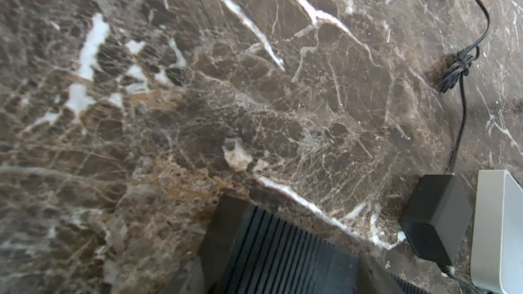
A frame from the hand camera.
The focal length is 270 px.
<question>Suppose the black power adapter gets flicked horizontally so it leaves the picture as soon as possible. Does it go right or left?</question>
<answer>right</answer>
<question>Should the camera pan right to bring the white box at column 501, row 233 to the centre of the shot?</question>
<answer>yes</answer>
